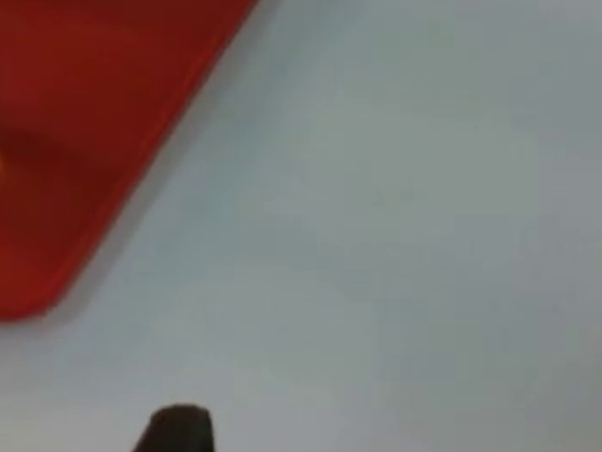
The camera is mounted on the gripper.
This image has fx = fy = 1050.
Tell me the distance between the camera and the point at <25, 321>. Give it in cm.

48.5 cm.

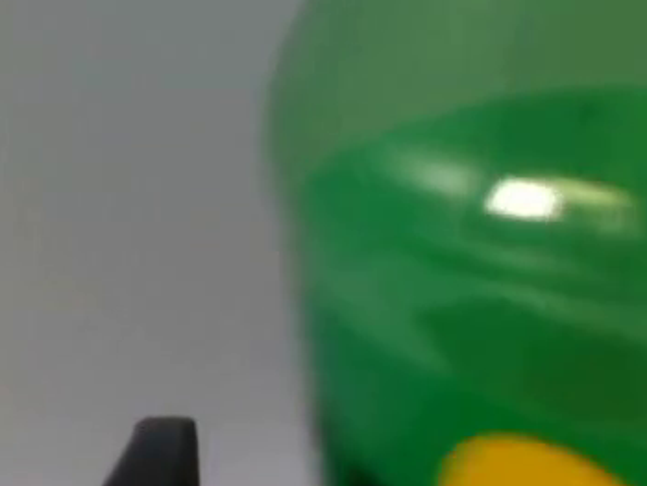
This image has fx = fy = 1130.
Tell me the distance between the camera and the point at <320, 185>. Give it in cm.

29.6 cm.

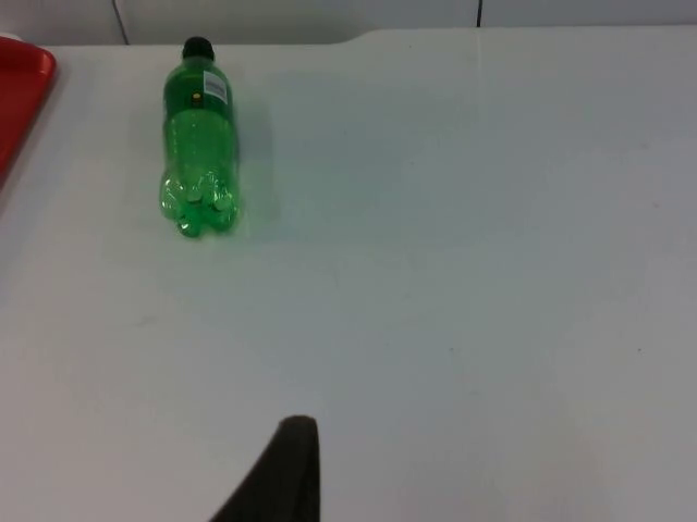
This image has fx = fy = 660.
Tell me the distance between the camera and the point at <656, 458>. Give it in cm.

41.2 cm.

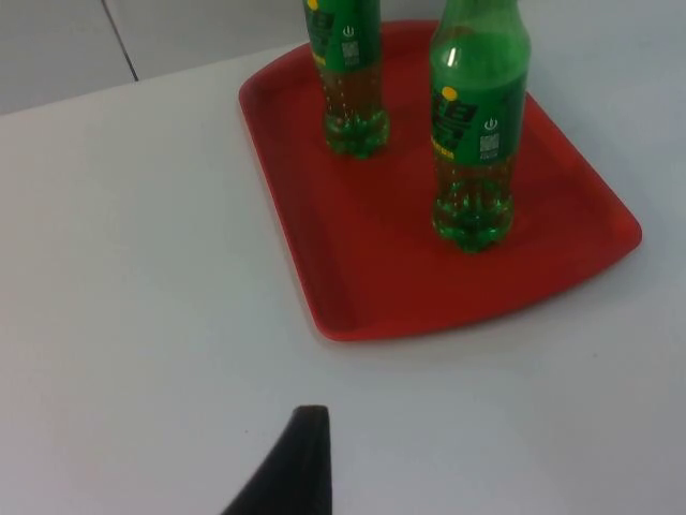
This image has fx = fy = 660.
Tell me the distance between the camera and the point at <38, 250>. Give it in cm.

56.8 cm.

